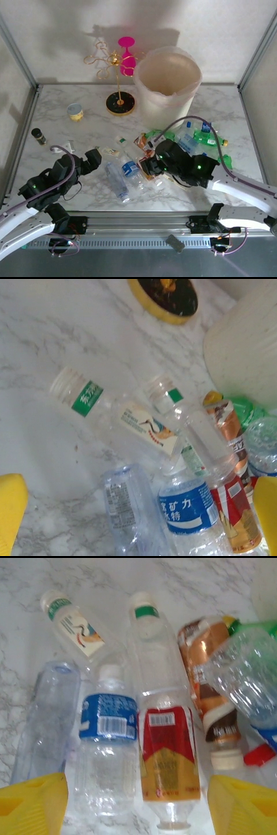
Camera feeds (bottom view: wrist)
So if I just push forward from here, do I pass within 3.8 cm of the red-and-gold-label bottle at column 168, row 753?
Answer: No
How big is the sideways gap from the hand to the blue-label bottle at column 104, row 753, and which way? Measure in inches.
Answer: Left: 1.3 in
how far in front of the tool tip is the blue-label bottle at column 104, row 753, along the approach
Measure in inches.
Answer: 4.2 in
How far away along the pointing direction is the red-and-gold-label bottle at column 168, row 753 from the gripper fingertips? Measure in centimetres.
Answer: 10.2 cm
